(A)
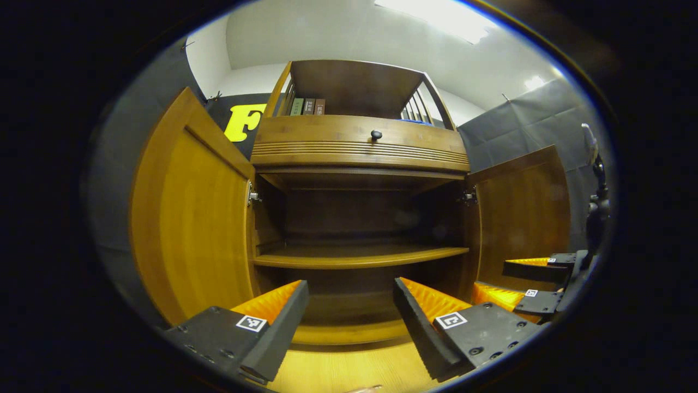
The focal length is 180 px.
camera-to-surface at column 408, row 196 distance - 72.1 centimetres
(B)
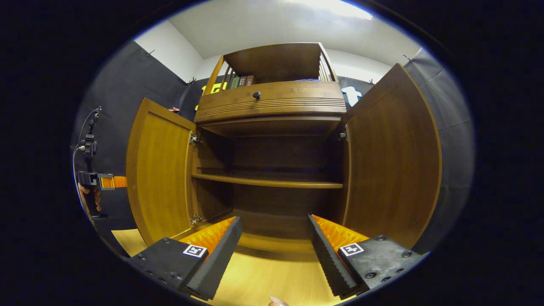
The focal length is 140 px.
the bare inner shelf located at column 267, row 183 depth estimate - 41.6 centimetres
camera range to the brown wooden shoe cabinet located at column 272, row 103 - 41.8 centimetres
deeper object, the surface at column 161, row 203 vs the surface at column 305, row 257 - the surface at column 305, row 257
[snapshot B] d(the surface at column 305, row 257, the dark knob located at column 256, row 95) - 70.6 centimetres
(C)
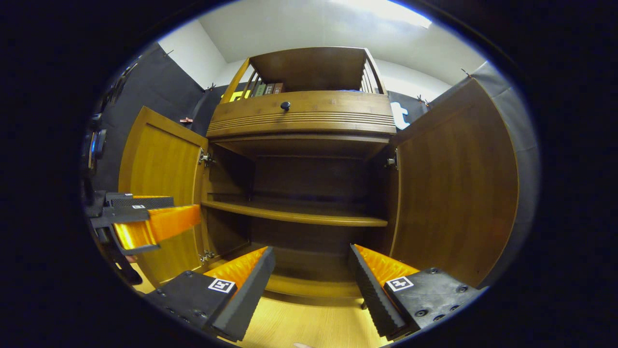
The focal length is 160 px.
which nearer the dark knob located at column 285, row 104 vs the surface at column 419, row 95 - the dark knob located at column 285, row 104
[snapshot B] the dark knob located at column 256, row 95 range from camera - 41.6 centimetres
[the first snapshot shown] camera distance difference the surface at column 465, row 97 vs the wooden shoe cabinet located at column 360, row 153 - 125.8 centimetres
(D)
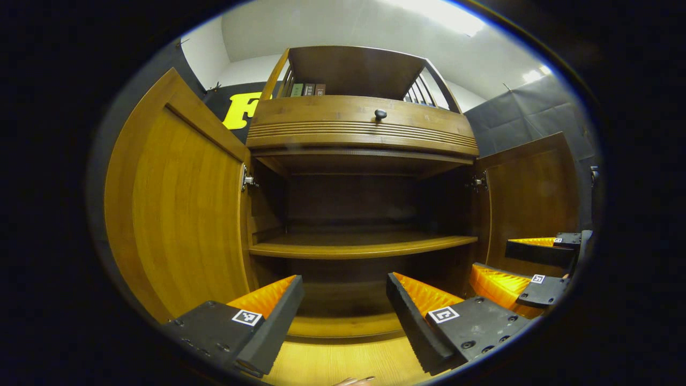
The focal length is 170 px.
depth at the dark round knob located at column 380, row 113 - 31.5 centimetres
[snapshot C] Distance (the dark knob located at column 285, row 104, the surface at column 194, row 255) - 60.4 centimetres
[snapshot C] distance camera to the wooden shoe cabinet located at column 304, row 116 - 37.4 centimetres
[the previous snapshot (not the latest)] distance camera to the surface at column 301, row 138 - 38.4 centimetres
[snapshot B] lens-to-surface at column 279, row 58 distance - 63.4 centimetres
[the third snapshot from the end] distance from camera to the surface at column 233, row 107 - 45.0 centimetres
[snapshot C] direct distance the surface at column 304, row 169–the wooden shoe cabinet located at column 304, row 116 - 37.9 centimetres
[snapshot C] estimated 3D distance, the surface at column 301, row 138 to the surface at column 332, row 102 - 14.6 centimetres
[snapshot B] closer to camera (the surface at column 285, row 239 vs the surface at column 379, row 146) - the surface at column 379, row 146
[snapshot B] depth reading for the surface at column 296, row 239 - 49.8 centimetres
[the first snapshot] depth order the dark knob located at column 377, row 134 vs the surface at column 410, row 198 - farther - the surface at column 410, row 198
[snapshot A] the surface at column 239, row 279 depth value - 23.8 centimetres
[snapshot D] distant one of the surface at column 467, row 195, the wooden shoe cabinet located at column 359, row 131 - the surface at column 467, row 195
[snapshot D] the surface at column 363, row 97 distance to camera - 34.6 centimetres
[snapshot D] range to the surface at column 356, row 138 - 32.3 centimetres
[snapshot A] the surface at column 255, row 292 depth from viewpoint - 28.9 centimetres
